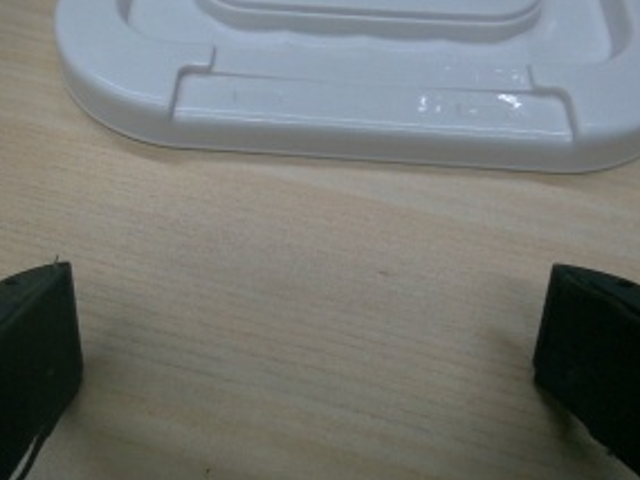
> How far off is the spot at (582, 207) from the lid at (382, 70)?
Roughly 2.3 in.
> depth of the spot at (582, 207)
Close to 4.9 in.
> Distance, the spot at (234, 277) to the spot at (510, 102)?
About 3.1 in.
